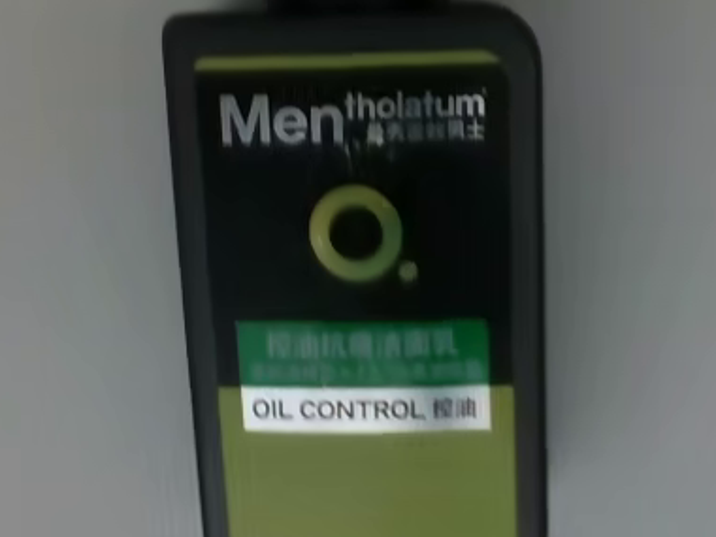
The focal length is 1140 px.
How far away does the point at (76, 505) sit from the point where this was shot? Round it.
Approximately 0.25 metres.
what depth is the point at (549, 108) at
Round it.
Roughly 0.22 metres from the viewpoint.
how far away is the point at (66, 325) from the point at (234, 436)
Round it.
Best guess: 0.06 metres.
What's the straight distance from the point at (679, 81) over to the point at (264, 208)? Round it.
approx 0.08 metres
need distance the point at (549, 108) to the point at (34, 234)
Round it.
Approximately 0.11 metres.
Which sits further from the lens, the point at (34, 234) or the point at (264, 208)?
That's the point at (34, 234).
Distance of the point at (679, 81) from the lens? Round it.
Estimated at 0.22 metres.
